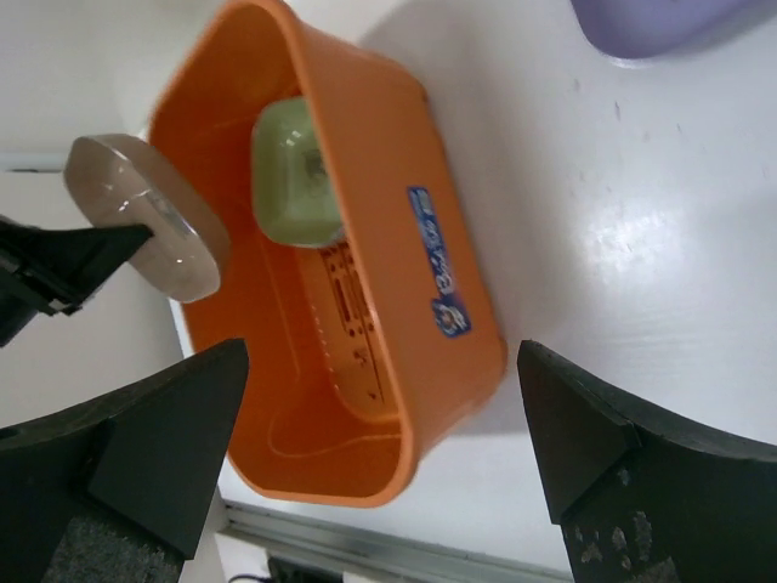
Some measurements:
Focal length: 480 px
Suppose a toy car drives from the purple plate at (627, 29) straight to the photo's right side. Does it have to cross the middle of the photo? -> no
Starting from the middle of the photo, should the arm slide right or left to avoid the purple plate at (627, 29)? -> left
